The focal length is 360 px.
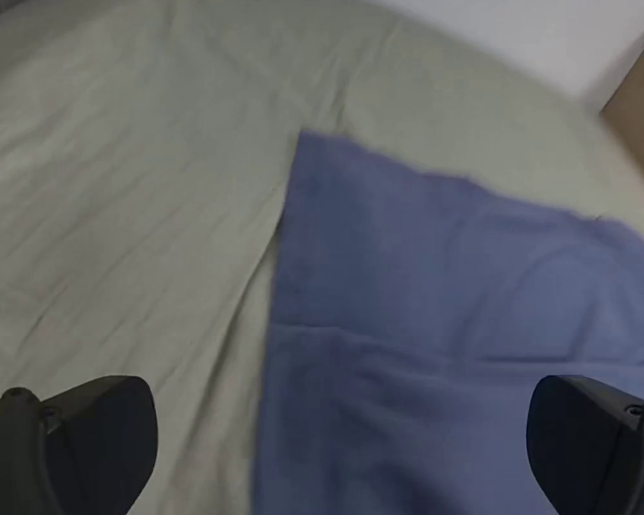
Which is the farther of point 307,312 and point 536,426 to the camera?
point 307,312

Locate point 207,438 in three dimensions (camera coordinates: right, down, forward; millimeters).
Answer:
(-60, 95, 172)

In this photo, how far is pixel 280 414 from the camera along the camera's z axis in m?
0.189

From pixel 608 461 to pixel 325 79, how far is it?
0.448m

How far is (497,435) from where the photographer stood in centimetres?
20.8

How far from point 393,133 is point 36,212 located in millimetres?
349

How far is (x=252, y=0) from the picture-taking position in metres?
0.526

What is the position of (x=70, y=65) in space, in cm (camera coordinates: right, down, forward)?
(-27.9, -19.8, 30.0)

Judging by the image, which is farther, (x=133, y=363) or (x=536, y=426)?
(x=133, y=363)

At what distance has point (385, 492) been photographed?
0.565 ft

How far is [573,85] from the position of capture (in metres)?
0.862

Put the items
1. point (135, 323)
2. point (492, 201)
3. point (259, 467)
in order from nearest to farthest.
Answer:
point (259, 467) → point (135, 323) → point (492, 201)

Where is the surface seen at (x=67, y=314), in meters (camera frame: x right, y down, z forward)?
(-0.148, 0.037, 0.181)

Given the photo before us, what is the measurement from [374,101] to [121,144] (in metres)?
0.292

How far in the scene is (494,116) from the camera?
20.41 inches

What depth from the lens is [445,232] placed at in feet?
1.020

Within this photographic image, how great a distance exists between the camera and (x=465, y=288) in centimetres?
27.9

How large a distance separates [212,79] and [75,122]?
152 mm

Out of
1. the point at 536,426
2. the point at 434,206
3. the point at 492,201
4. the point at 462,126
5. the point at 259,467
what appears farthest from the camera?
the point at 462,126

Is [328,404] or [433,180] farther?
[433,180]

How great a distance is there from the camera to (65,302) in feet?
0.604

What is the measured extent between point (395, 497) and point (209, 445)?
0.334 feet

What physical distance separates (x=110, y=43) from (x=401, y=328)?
0.441 m
